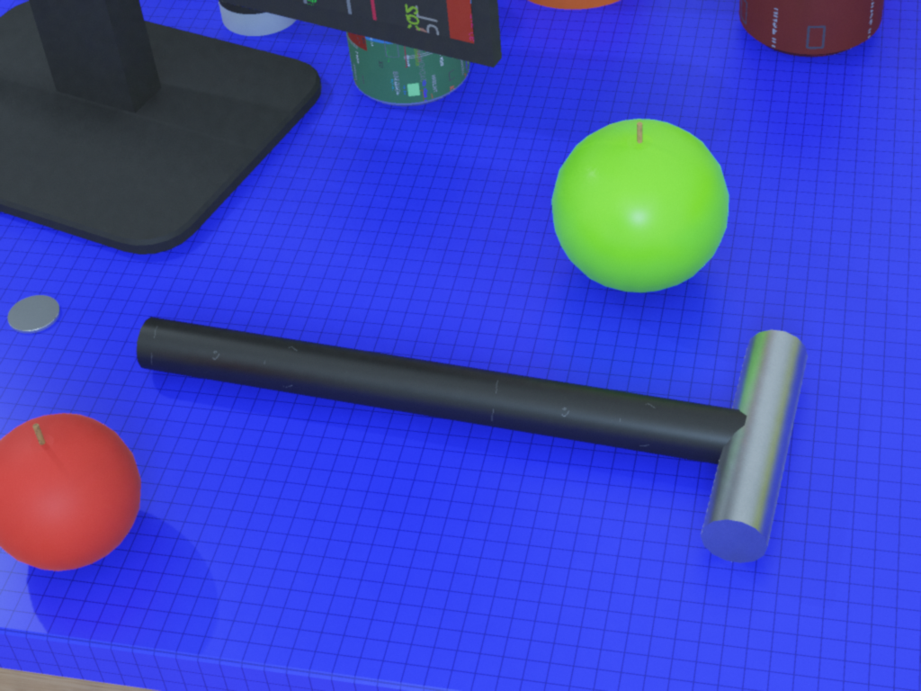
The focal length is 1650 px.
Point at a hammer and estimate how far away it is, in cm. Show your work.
Position in the image: (535, 408)
Endpoints: (148, 318), (786, 452)
Apparent span = √((786 − 148)² + (452 − 318)²) = 652 px
Actual span ≈ 29.7 cm
Depth = focal length × actual span ÷ apparent span = 1650 × 29.7 ÷ 652 = 75.2 cm
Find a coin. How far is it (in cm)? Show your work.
Position in the image: (33, 314)
Endpoints: (8, 322), (58, 305)
Apparent span = √((58 − 8)² + (322 − 305)²) = 53 px
Actual span ≈ 2.5 cm
Depth = focal length × actual span ÷ apparent span = 1650 × 2.5 ÷ 53 = 77.8 cm
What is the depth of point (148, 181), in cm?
86.6
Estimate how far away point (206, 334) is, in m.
0.757
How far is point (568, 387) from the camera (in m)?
0.715
